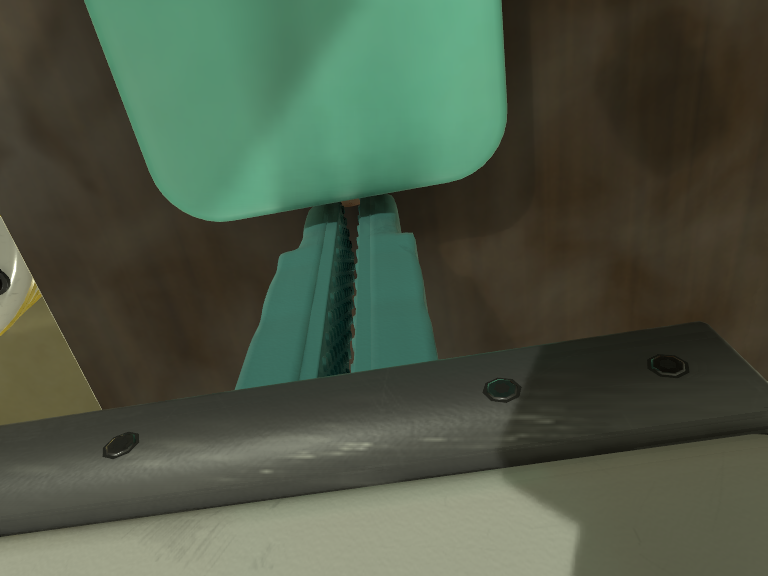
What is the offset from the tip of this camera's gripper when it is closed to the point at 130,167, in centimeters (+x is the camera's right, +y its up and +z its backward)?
(-7.8, 2.2, -0.2)

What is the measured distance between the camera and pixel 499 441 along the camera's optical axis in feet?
0.202

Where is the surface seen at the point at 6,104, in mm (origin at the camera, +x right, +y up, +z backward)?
(-122, 59, -175)

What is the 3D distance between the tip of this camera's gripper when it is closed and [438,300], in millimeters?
52

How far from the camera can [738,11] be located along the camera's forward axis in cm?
17.4

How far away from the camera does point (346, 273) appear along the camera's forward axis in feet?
0.534

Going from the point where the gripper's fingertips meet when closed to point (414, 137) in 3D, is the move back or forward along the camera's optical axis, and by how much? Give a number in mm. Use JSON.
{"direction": "back", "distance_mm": 47}

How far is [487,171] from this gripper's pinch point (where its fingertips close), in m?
0.052

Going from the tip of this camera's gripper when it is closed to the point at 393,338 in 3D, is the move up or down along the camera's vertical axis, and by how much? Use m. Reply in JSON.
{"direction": "down", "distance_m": 0.029}

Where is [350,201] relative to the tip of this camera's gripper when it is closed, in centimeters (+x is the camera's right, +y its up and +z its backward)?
(-0.2, 0.9, 0.8)

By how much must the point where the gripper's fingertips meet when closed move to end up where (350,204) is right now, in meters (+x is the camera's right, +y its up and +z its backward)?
(-0.002, 0.009, 0.003)

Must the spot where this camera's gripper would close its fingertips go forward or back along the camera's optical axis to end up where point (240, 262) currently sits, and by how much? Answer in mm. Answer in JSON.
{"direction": "forward", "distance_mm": 21}

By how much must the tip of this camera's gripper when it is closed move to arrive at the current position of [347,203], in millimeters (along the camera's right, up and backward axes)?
(-3, 8, 5)

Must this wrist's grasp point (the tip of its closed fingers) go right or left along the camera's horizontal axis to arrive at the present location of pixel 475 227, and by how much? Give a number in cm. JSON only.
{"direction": "right", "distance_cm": 4.4}

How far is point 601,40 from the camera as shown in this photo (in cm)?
17.6

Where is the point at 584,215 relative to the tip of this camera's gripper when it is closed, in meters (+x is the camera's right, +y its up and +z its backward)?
(0.085, 0.008, -0.020)

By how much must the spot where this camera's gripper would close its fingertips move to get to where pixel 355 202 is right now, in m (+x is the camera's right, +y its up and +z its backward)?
(0.000, 0.009, 0.004)
